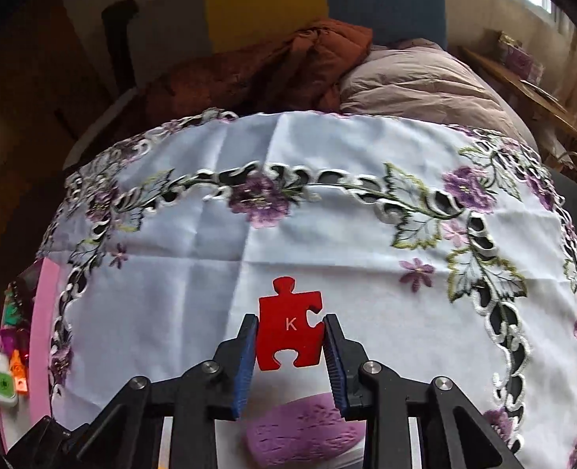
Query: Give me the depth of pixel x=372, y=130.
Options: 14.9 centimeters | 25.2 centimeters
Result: 25.2 centimeters
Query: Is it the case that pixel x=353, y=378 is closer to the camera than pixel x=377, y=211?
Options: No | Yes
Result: Yes
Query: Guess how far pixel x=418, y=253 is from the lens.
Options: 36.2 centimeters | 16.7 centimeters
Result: 16.7 centimeters
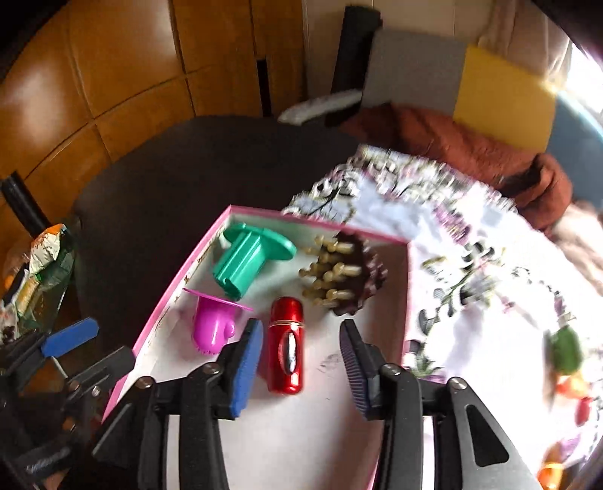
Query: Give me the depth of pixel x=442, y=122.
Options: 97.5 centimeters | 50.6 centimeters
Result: 50.6 centimeters
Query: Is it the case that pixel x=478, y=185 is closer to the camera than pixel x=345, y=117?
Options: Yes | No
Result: Yes
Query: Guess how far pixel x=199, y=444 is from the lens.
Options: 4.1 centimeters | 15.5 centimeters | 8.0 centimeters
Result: 4.1 centimeters
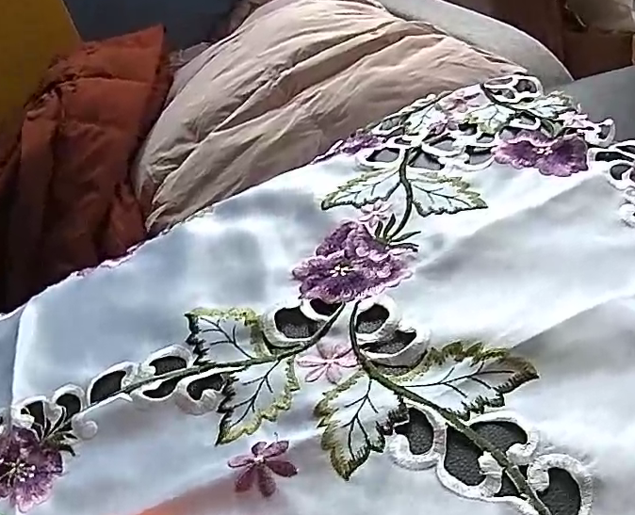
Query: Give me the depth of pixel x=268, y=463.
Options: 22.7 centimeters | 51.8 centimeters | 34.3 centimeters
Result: 22.7 centimeters
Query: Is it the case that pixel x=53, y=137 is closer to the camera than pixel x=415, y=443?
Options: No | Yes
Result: No
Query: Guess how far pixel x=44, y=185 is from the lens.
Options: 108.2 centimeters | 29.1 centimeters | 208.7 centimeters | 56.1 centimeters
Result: 56.1 centimeters
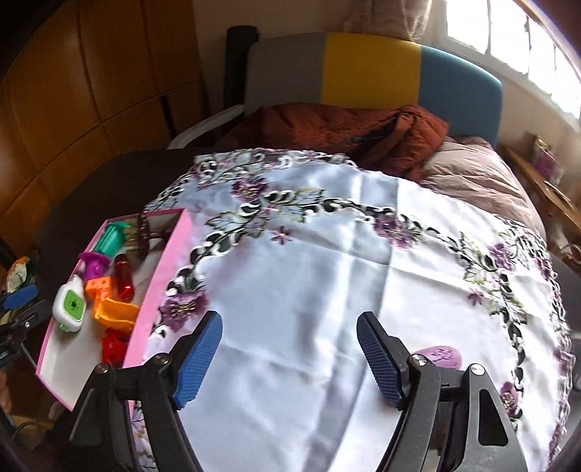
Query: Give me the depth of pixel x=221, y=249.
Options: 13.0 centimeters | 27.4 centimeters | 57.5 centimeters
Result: 27.4 centimeters
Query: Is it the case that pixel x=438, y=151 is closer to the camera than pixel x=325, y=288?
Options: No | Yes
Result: No
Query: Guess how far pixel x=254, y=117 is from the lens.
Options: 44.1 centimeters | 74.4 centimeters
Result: 74.4 centimeters
